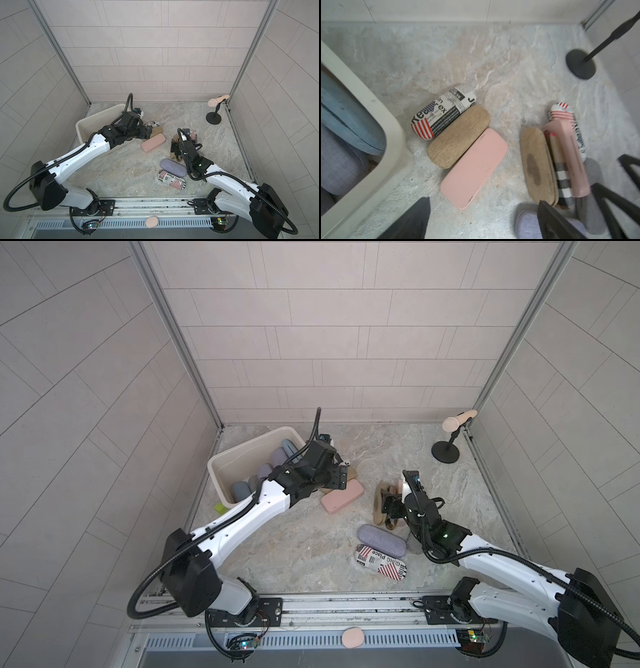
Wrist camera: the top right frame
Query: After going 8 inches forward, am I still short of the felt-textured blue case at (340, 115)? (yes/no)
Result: no
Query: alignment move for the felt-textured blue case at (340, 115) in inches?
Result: left: 6.7 inches; up: 1.1 inches
